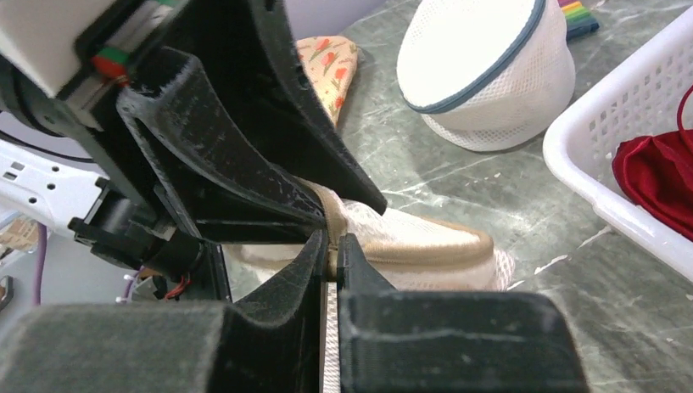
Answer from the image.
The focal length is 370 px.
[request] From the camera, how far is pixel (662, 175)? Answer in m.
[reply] About 0.259 metres
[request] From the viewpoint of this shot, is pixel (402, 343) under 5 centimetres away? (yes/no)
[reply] Yes
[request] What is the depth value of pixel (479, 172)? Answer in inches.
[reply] About 15.0 inches
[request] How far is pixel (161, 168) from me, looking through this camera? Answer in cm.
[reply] About 11.5 centimetres
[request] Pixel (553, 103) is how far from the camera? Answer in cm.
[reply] About 32.9 centimetres
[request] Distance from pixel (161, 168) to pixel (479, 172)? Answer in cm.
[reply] About 33.0 centimetres
